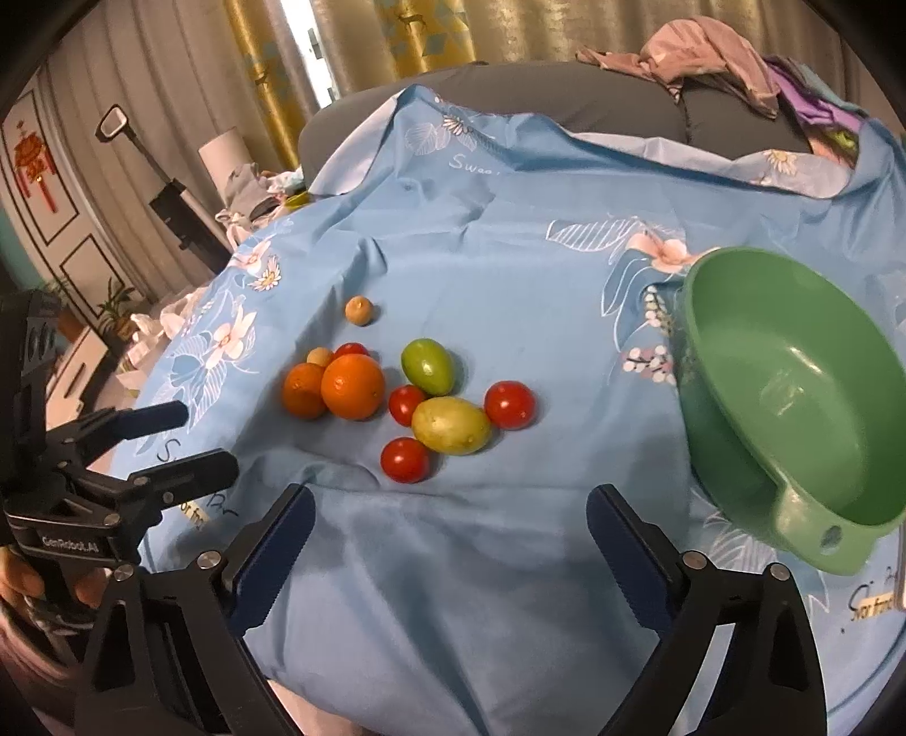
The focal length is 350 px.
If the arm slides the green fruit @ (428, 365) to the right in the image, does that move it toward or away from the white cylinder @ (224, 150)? away from
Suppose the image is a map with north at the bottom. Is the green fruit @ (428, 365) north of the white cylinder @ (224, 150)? yes
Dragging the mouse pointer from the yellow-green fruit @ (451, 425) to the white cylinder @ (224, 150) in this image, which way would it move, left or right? left
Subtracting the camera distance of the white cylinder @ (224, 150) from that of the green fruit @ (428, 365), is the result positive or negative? negative
